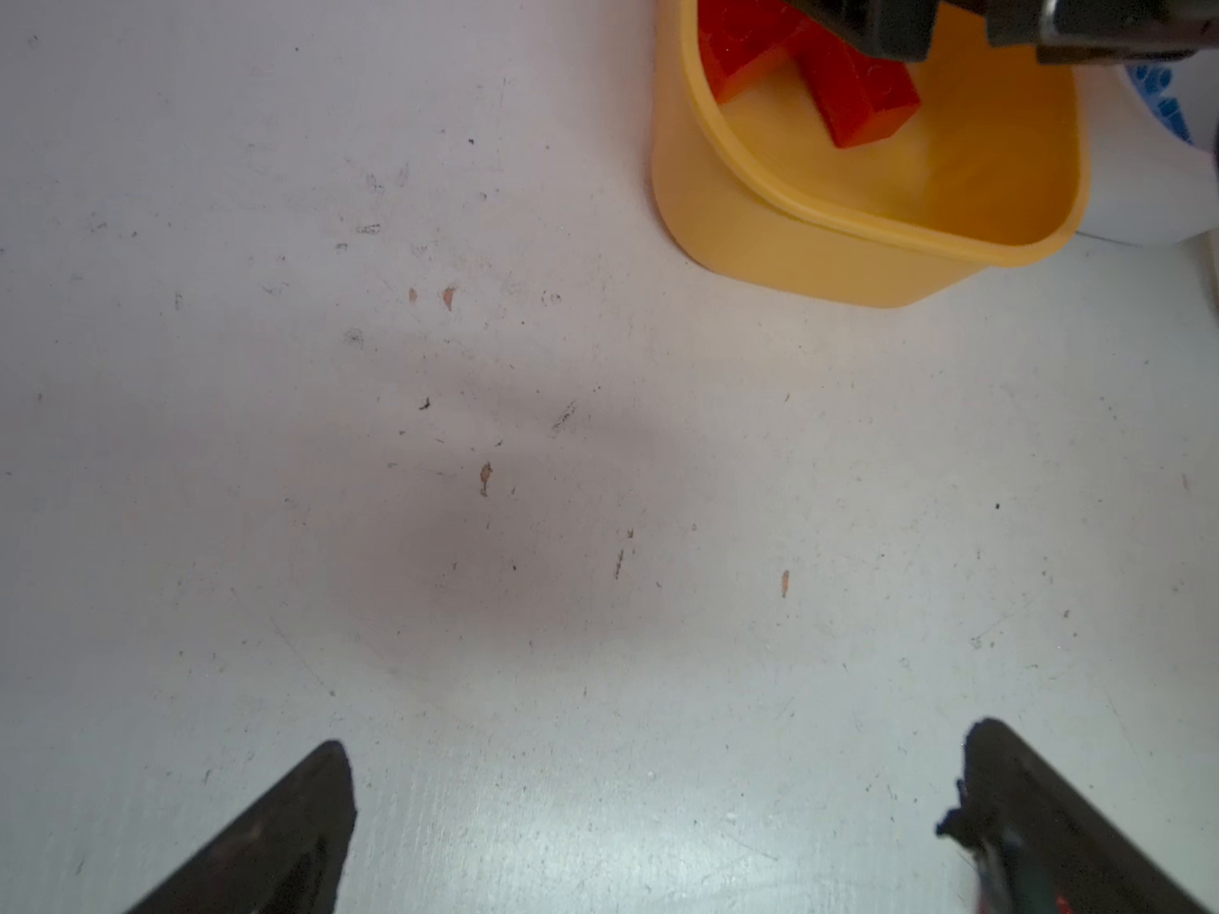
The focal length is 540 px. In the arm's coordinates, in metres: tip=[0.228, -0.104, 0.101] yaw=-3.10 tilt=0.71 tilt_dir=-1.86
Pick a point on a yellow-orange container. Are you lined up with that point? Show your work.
Yellow-orange container: pixel (871, 224)
Going straight down, the gripper lands at: (530, 687)
Offset right in the picture: about 0.093 m
Offset up in the picture: about 0.134 m
Picture right, in the arm's axes = (cos(yaw), sin(yaw)) = (cos(-3.10), sin(-3.10)) = (-0.999, -0.042)
Picture up, in the arm's axes = (-sin(yaw), cos(yaw)) = (0.042, -0.999)
Move = offset right * picture right + offset up * picture up = 0.093 * (-0.999, -0.042) + 0.134 * (0.042, -0.999) = (-0.087, -0.138) m
Target = tip + move = (0.228, -0.104) + (-0.087, -0.138) = (0.141, -0.242) m
Length of the move = sqrt((-0.087)^2 + (-0.138)^2) = 0.163 m
Lined up (within 0.02 m)? 0.163 >= 0.02, so no
